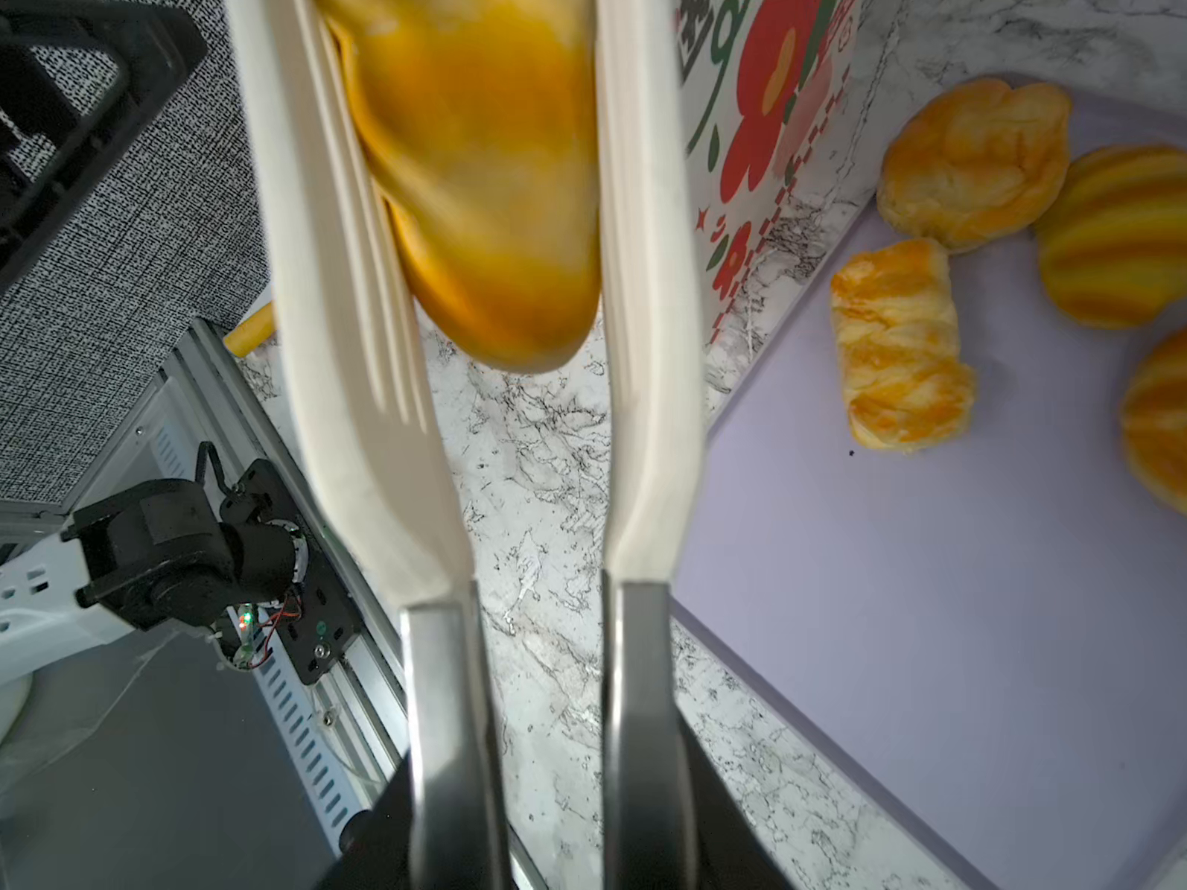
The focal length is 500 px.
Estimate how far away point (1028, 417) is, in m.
0.279
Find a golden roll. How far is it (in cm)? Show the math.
Location: (911, 385)
Edges: (879, 251), (922, 448)
Size in the image = √((922 − 879)² + (448 − 251)²) = 202 px
Actual size ≈ 10.8 cm
Depth = focal length × actual size / size in the image = 500 × 10.8 / 202 = 26.7 cm
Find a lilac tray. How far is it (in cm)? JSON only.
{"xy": [1010, 640], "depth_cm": 26.3}
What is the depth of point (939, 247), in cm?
27.7
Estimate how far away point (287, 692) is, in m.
0.435
